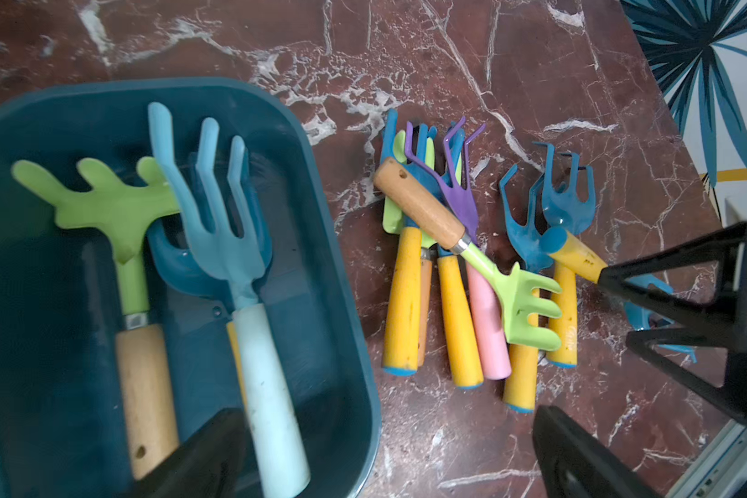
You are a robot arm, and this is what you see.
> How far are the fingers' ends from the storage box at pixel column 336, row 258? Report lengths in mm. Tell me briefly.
Around 106 mm, I'd say.
